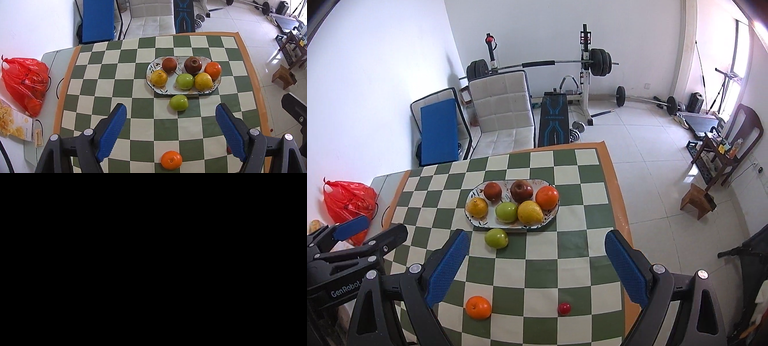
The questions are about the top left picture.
Prompt: Ignore everything else; how wide is the loose green apple @ (178, 102)? Reply in plain English.
Response: 2.3 in, roughly.

Prompt: which is deeper the plate @ (171, 85) or the loose green apple @ (178, 102)
Reply in plain English.
Response: The plate lies farther out.

